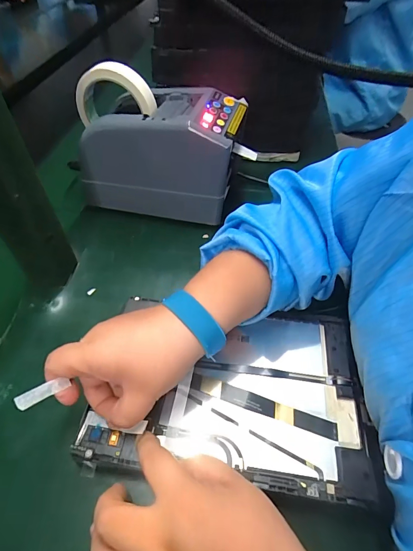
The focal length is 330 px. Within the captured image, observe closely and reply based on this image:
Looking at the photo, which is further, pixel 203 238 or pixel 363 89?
pixel 363 89

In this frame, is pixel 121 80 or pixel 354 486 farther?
pixel 121 80

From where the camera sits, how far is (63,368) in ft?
0.744

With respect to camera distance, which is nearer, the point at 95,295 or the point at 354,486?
the point at 354,486

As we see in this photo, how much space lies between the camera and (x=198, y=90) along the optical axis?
40.8cm

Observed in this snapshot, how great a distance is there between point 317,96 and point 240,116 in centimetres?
15.0

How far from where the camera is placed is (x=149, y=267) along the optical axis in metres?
0.406

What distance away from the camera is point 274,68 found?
0.461m

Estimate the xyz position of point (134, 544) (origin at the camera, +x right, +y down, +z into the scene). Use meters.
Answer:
(-0.040, 0.149, 0.183)

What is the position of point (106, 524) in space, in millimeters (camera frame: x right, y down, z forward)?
(-58, 143, 190)

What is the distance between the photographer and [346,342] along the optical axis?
11.75 inches

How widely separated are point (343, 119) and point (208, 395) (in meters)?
1.260

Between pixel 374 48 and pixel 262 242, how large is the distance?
1.162 metres

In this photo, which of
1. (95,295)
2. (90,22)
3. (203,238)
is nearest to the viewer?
(95,295)

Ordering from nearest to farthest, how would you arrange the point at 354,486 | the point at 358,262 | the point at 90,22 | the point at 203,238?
the point at 354,486, the point at 358,262, the point at 203,238, the point at 90,22

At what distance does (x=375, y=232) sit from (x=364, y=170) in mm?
50

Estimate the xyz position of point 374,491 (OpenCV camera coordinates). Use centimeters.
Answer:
(11.4, 14.6, 22.3)

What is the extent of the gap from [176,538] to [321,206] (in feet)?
0.823

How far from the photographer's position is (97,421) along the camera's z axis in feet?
0.846

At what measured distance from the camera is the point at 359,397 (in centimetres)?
26.9

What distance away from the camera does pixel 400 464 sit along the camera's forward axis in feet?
0.635

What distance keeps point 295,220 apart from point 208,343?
12.7cm

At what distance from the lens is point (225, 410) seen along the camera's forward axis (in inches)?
10.44
